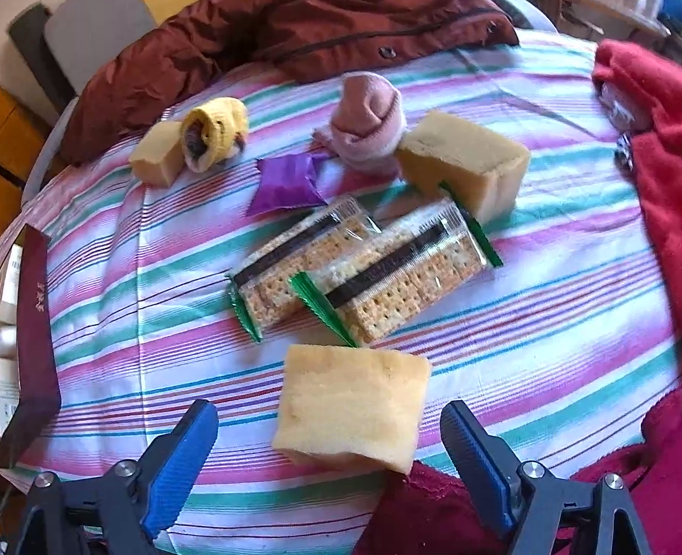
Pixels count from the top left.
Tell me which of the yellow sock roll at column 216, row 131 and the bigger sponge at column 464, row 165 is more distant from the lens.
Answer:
yellow sock roll
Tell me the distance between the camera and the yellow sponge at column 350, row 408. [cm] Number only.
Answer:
13.1
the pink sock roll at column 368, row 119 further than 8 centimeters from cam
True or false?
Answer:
true
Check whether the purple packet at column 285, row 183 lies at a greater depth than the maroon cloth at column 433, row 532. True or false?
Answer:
true
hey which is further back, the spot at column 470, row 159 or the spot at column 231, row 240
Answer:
spot at column 231, row 240
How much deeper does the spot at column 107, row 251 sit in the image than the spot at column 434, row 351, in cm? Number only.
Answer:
9.5
